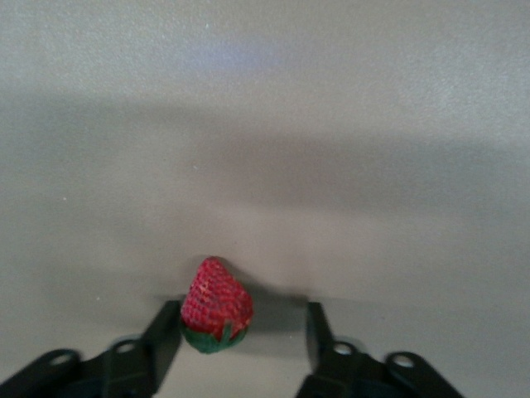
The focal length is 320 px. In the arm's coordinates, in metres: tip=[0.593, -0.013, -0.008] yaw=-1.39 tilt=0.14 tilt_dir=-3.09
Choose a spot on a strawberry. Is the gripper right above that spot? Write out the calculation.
Strawberry: at (216, 311)
Spot straight below the gripper: (246, 317)
Gap right in the picture: about -0.009 m
Gap up in the picture: about 0.023 m
Picture right, in the arm's axes = (cos(yaw), sin(yaw)) = (cos(-1.39), sin(-1.39)) = (0.180, -0.984)
Picture up, in the arm's axes = (-sin(yaw), cos(yaw)) = (0.984, 0.180)
Move = gap right * picture right + gap up * picture up = -0.009 * (0.180, -0.984) + 0.023 * (0.984, 0.180) = (0.021, 0.013) m
Target = tip + move = (0.593, -0.013) + (0.021, 0.013) = (0.614, 0.000) m
Distance to move = sqrt(0.021^2 + 0.013^2) = 0.025 m
Lined up (within 0.02 m)? 0.025 >= 0.02, so no
